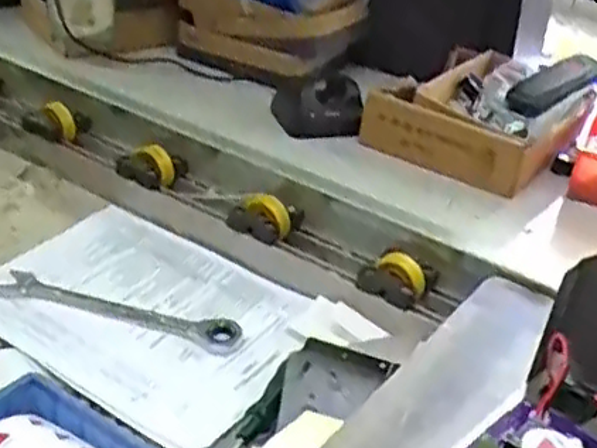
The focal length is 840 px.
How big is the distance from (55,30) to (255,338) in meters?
0.505

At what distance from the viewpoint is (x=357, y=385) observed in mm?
650

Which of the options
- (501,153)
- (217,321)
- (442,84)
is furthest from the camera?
(442,84)

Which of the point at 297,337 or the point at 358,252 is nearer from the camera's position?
the point at 297,337

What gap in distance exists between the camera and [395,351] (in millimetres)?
674

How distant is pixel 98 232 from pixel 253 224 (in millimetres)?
153

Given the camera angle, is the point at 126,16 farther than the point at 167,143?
Yes

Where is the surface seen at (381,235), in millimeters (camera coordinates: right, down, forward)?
(77, 11, 787)

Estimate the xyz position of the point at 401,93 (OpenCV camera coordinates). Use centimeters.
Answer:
(10.4, -13.2, 86.0)

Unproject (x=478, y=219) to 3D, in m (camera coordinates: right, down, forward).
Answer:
(0.166, -0.004, 0.777)

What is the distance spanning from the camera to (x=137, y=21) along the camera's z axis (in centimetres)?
104.5

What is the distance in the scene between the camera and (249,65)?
1.044m

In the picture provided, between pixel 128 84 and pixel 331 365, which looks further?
pixel 128 84

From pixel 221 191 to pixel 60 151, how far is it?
0.198 meters

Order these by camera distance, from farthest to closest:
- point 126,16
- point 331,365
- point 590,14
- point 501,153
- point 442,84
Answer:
point 590,14, point 126,16, point 442,84, point 501,153, point 331,365

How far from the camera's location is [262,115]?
1.074m

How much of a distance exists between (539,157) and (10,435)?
0.560 m

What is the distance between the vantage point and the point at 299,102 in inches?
34.57

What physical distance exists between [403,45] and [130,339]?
0.730 metres

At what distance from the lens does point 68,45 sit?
1037mm

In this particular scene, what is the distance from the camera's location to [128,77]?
110.9 cm

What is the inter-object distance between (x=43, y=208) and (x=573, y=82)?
0.581 metres

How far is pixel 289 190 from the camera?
2.695ft
